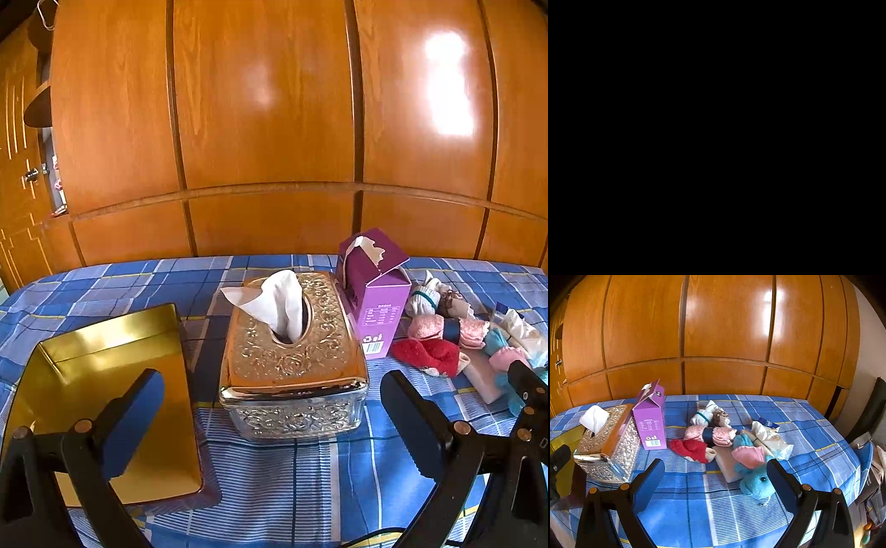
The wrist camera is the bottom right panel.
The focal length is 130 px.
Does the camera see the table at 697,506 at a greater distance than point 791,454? no
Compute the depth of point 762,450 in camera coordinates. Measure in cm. 26 cm
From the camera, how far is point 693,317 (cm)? 37 cm
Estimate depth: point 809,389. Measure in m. 0.66 m
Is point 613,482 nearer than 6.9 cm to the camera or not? no
